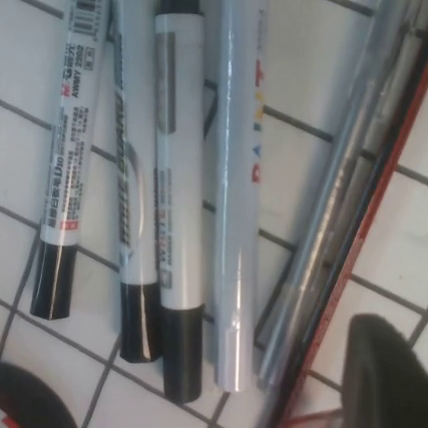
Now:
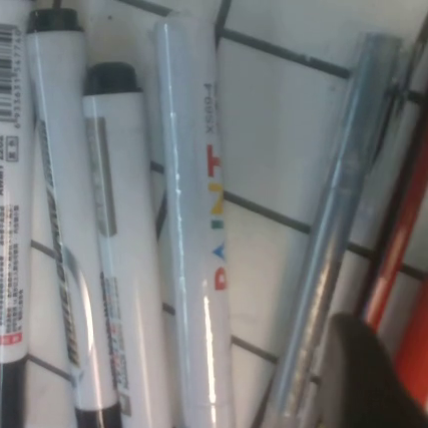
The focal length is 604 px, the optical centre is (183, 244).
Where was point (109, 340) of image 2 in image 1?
[156, 226]
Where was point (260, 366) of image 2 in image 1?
[280, 254]
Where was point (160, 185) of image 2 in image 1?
[209, 100]
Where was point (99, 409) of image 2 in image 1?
[142, 285]
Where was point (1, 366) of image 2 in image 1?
[60, 248]
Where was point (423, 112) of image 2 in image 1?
[424, 45]
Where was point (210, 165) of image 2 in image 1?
[257, 77]
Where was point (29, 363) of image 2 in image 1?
[78, 252]
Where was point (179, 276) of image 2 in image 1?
[223, 169]
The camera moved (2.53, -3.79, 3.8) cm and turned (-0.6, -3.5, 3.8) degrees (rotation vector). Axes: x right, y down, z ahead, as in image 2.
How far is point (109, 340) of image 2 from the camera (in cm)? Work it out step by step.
Same point in image 1: (156, 226)
Lens distortion: small
Without the rotation = (156, 226) rotated by (0.6, 3.5, -3.8) degrees = (192, 220)
Disparity in y = 220 - 340 = -120 px
Pixels from centre = 220 - 244 = -24 px
Depth = (focal length · move down - pixels from centre · move ahead) / disparity = (604 · (-3.79) - (-24) · 3.8) / (-120) = (-2289.16 - (-91.2)) / (-120) = -2197.96 / (-120) = 18.3 cm
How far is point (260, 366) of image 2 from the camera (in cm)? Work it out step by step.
Same point in image 1: (280, 254)
Lens distortion: small
Without the rotation = (280, 254) rotated by (0.6, 3.5, -3.8) degrees = (318, 240)
Disparity in y = 240 - 366 = -126 px
Pixels from centre = 240 - 244 = -4 px
Depth = (focal length · move down - pixels from centre · move ahead) / disparity = (604 · (-3.79) - (-4) · 3.8) / (-126) = (-2289.16 - (-15.2)) / (-126) = -2273.96 / (-126) = 18.0 cm
